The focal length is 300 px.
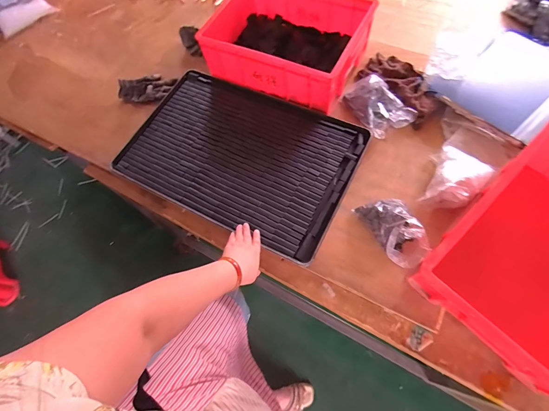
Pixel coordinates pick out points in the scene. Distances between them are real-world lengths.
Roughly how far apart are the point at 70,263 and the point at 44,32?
43.22 inches

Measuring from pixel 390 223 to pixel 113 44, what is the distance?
107.6 centimetres

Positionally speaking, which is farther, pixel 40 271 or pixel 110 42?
pixel 40 271

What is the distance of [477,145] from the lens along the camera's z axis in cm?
68.6

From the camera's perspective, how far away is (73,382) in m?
0.23

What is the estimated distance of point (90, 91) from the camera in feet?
3.25

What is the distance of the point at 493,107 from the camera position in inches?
27.60

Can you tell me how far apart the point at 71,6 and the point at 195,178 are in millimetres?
959

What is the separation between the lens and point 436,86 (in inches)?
30.45

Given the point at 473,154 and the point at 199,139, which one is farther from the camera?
the point at 199,139

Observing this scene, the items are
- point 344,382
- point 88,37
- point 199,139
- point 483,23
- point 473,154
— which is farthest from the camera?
point 344,382

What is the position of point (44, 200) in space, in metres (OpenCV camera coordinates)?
(-1.335, -0.028, 1.721)

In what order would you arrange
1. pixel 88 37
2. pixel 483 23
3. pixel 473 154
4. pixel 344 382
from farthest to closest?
pixel 344 382 → pixel 88 37 → pixel 483 23 → pixel 473 154

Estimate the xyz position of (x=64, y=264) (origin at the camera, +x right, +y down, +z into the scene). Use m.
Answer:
(-1.117, 0.315, 1.577)

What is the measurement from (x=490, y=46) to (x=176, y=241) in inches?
54.82

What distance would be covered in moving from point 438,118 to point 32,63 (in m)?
1.26

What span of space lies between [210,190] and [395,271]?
1.561 ft

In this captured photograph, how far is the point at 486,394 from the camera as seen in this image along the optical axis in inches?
21.40

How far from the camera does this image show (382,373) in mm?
1180

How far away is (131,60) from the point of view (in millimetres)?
1025

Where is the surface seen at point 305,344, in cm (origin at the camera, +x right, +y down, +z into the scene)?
(13.4, 59.6, 126.3)

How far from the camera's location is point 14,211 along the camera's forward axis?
5.518ft

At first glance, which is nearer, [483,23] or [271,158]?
[271,158]
